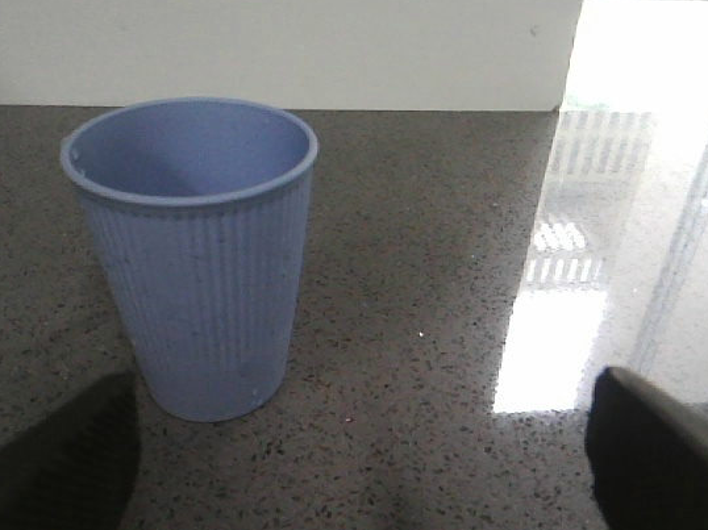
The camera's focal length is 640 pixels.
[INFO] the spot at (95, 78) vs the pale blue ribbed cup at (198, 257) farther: spot at (95, 78)
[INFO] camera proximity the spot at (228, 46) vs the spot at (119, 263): spot at (119, 263)
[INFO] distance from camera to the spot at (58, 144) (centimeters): 45.6
